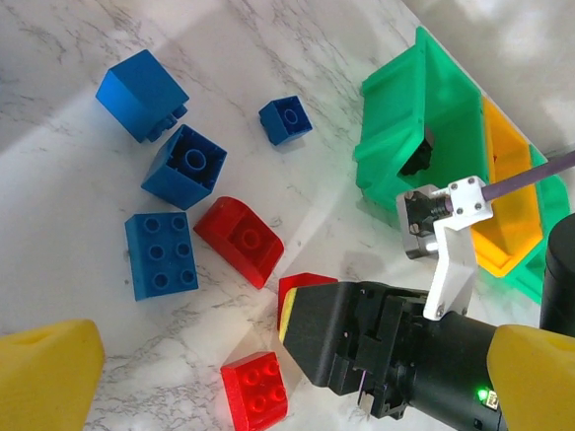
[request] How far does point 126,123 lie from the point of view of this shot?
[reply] Roughly 24.4 centimetres.
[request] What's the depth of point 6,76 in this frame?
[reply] 21.3 centimetres, roughly.
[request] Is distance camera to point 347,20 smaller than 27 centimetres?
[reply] no
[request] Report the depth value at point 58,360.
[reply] Estimated at 7.8 centimetres.
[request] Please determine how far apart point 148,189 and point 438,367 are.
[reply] I get 19.0 centimetres.
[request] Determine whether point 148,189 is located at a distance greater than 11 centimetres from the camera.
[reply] yes
